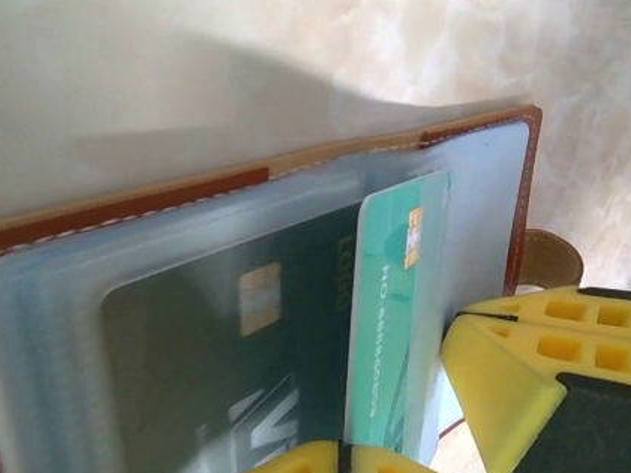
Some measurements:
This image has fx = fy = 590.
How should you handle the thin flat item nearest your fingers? Grip its edges gently without bending it
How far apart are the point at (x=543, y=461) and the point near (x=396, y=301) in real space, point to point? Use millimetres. 53 millimetres
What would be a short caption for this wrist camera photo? Yellow gripper at an open card holder
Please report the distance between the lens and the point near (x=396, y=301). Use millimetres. 120 millimetres
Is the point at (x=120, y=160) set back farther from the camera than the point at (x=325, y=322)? no
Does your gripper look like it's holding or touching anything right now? Your open fingers are right around the green card, but it's hard to tell whether they are touching it.
